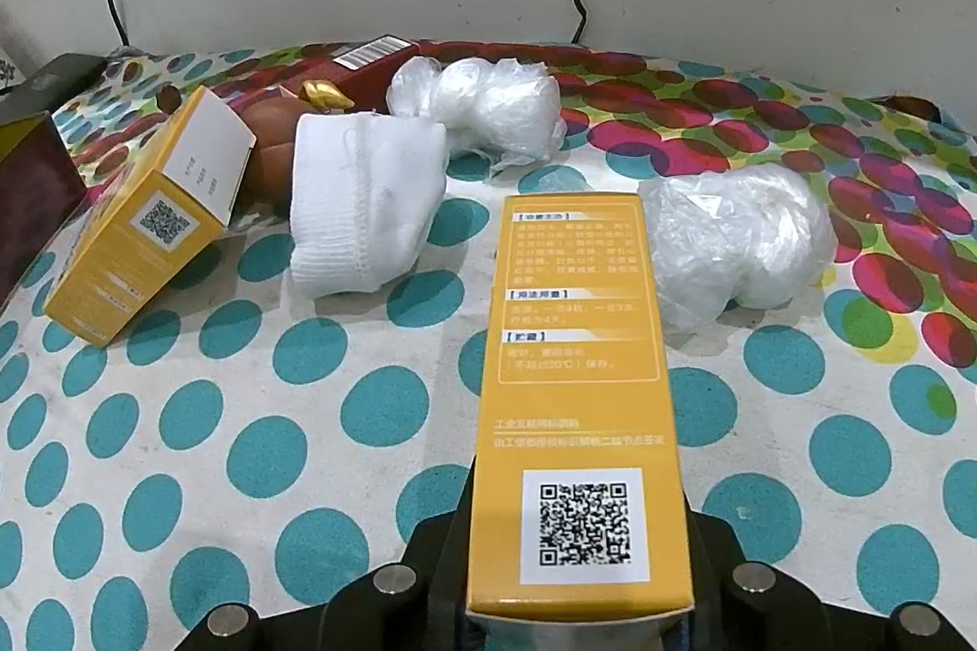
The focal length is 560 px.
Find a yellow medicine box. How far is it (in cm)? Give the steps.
Location: (577, 386)
Edge pixels: (478, 408), (672, 408)
Apparent span = 672 − 478 = 194 px
True span ≈ 3.1 cm
Distance = focal length × true span / apparent span = 560 × 3.1 / 194 = 8.9 cm
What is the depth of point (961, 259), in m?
0.182
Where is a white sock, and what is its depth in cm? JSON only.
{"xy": [362, 208], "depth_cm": 14.4}
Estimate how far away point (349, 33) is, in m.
0.306
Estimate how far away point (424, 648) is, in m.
0.068
